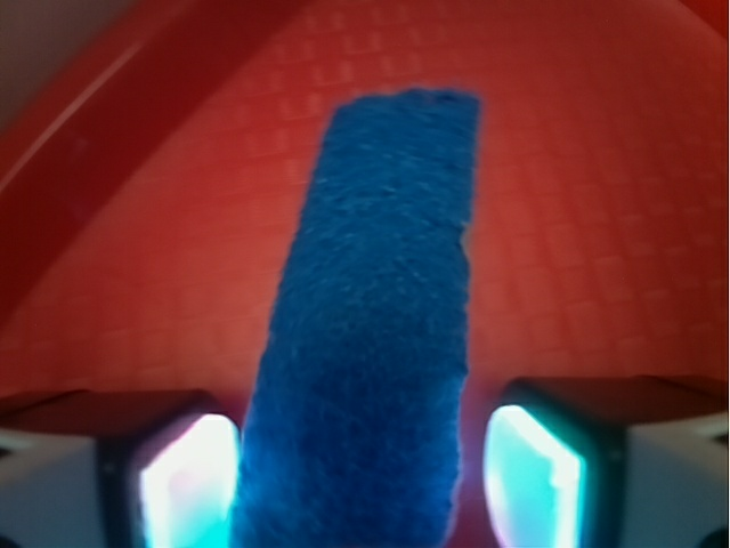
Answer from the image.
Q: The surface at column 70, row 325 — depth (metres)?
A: 0.078 m
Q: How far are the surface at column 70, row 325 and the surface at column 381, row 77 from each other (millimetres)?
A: 92 mm
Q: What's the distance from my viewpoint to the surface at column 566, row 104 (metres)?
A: 0.089 m
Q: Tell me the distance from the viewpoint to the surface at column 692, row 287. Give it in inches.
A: 3.0 in
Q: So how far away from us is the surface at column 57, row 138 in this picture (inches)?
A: 2.9 in
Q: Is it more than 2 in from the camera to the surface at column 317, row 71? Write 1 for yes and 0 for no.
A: 1
